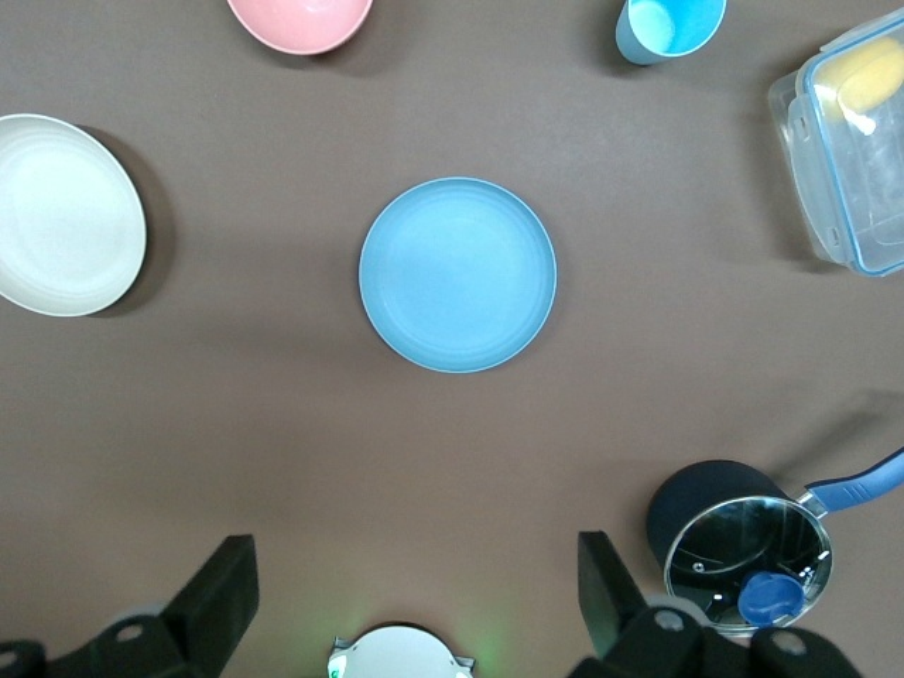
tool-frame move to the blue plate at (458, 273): Right by 1.8 cm, then up by 8.3 cm, then forward by 42.0 cm
